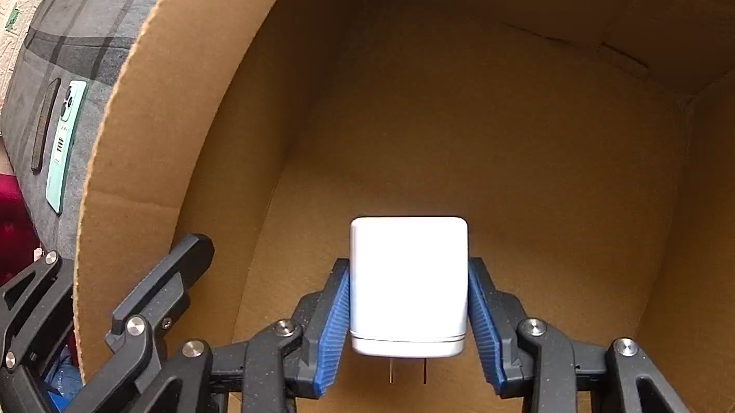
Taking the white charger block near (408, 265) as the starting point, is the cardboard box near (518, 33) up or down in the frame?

up

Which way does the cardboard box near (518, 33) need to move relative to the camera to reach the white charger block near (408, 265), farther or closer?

closer

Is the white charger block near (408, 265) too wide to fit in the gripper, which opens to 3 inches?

nope

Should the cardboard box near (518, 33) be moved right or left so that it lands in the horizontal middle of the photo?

left

